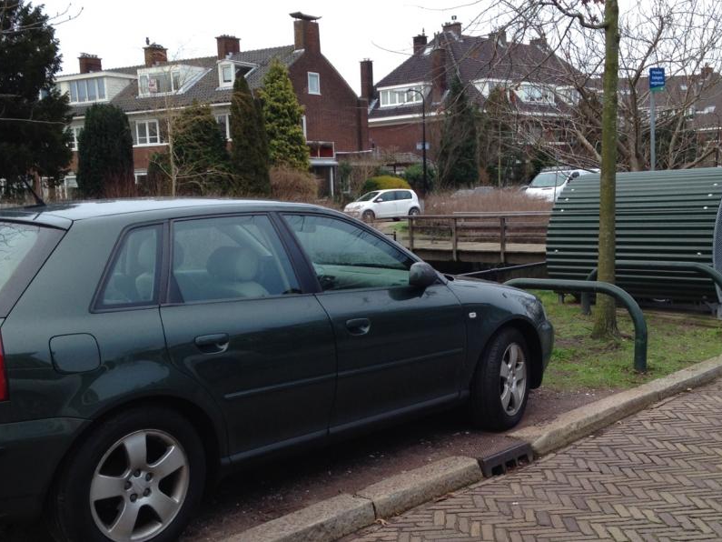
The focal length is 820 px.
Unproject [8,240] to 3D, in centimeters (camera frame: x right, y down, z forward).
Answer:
(-162, -14, 379)

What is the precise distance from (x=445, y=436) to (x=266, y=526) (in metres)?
1.87

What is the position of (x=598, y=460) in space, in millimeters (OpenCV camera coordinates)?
(1515, 1210, 5236)

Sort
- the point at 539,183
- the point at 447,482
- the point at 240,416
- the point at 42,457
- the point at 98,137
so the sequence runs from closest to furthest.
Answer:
the point at 42,457
the point at 240,416
the point at 447,482
the point at 539,183
the point at 98,137

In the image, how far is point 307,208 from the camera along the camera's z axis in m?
4.80

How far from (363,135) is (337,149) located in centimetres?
251

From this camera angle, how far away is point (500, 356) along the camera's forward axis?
216 inches

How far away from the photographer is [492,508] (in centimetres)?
448

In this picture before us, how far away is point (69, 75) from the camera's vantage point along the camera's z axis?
53117 millimetres

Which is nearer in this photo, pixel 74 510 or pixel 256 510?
pixel 74 510

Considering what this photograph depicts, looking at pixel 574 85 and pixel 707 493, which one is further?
pixel 574 85

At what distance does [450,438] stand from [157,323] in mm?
2487

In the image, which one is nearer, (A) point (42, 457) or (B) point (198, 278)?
(A) point (42, 457)

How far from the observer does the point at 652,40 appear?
1394 centimetres

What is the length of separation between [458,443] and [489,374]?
499 mm

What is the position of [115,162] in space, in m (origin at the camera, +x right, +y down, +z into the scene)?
(-10.12, -4.48, 34.00)

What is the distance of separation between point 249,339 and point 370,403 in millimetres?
985

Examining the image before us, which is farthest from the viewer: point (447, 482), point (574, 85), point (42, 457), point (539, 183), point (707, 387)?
point (539, 183)

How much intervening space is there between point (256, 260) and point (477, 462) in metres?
1.84

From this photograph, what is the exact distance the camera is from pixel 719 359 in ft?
25.3

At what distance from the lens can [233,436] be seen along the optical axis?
13.1ft

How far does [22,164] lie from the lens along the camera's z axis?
71.6 ft

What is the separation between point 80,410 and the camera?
3398mm
